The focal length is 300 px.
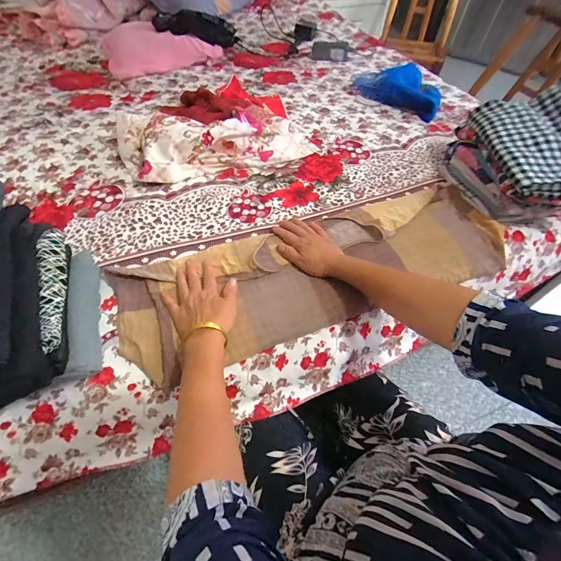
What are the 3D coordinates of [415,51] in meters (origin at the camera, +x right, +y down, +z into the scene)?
(0.640, -1.086, 1.435)

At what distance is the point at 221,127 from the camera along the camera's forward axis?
0.64 m

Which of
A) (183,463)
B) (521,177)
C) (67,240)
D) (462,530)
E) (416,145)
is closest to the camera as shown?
(462,530)

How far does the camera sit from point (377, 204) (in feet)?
1.96

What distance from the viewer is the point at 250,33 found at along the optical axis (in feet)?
3.77

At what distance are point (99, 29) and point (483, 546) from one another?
5.106 feet

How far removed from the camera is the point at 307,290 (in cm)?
48.0

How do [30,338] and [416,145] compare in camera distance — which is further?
[416,145]

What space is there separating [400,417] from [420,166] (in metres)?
0.53

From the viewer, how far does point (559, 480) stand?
20.2cm

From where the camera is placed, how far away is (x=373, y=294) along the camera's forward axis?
1.427ft

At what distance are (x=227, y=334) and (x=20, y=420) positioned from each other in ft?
0.88

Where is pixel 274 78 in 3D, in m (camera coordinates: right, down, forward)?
(-0.019, -0.633, 0.949)

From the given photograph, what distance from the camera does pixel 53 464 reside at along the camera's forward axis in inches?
15.50

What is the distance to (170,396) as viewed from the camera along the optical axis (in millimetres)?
419

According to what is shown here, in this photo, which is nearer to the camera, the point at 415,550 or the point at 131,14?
the point at 415,550

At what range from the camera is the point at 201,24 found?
1015 mm

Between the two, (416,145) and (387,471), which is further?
(416,145)

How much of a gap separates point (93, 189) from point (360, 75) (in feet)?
2.79

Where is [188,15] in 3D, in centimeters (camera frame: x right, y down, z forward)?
(-30.9, -88.5, 101.3)

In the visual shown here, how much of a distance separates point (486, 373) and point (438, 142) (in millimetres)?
634

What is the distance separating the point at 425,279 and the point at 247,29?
50.26 inches

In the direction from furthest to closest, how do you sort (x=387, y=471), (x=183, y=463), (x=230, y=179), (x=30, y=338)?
(x=230, y=179) → (x=387, y=471) → (x=30, y=338) → (x=183, y=463)
